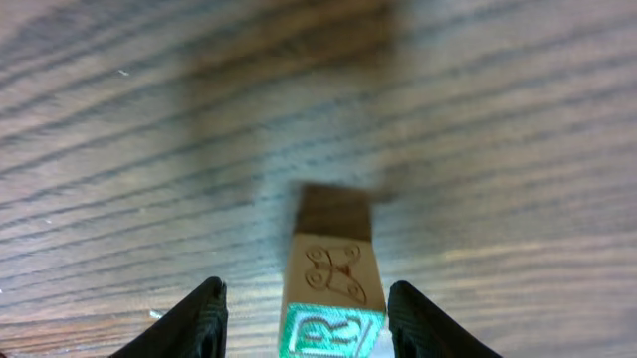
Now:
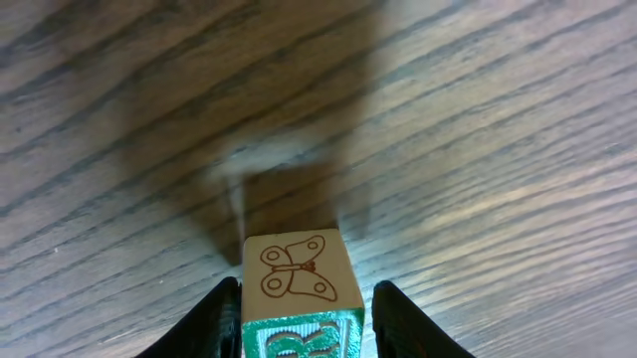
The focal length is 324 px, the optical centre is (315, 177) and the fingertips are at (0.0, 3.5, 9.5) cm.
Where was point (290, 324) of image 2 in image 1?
[323, 313]
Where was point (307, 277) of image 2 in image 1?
[343, 279]
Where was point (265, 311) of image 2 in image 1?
[306, 297]
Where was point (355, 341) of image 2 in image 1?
[371, 339]
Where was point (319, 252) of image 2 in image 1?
[355, 259]
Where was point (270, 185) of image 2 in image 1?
[326, 195]
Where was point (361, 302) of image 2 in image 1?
[385, 309]
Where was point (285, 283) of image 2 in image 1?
[324, 279]
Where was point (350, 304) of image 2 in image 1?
[376, 309]
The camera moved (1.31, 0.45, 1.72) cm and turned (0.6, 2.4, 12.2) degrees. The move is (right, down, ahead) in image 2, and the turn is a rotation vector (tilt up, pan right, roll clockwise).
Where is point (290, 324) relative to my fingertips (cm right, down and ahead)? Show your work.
Match in image 1: (323, 313)
Lens distortion: small
Corrected for the turn = (323, 313) rotated by (-0.6, -2.4, -12.2) degrees = (339, 313)
Disparity in x = 339 - 290 = 49 px
Pixels from centre = 339 - 315 = 24 px
Depth = (focal length * move right - pixels from centre * move ahead) / disparity = (324 * 1.31 - 24 * 1.72) / 49 = (424.44 - 41.28) / 49 = 383.16 / 49 = 7.8 cm
Right of the camera = (x - centre x) * depth / focal length = (290 - 315) * 7.8 / 324 = -0.6 cm
Down from the camera = (y - centre y) * depth / focal length = (324 - 177) * 7.8 / 324 = 3.5 cm
From the fingertips = (right, down, depth) - fingertips = (-0.6, 3.5, 7.8) - (0.0, 3.5, 9.5) = (-0.6, 0.0, -1.7) cm
Between the fingers? yes
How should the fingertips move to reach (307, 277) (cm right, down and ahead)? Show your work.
Match in image 1: (343, 279)
Lens distortion: small
Corrected for the turn = (343, 279) rotated by (-0.6, -2.4, -12.2) degrees = (351, 276)
Disparity in x = 351 - 307 = 44 px
Pixels from centre = 351 - 315 = 36 px
Depth = (focal length * move right - pixels from centre * move ahead) / disparity = (324 * 1.31 - 36 * 1.72) / 44 = (424.44 - 61.92) / 44 = 362.52 / 44 = 8.2 cm
Right of the camera = (x - centre x) * depth / focal length = (307 - 315) * 8.2 / 324 = -0.2 cm
Down from the camera = (y - centre y) * depth / focal length = (277 - 177) * 8.2 / 324 = 2.5 cm
From the fingertips = (right, down, depth) - fingertips = (-0.2, 2.5, 8.2) - (0.0, 3.5, 9.5) = (-0.2, -1.0, -1.3) cm
Between the fingers? maybe
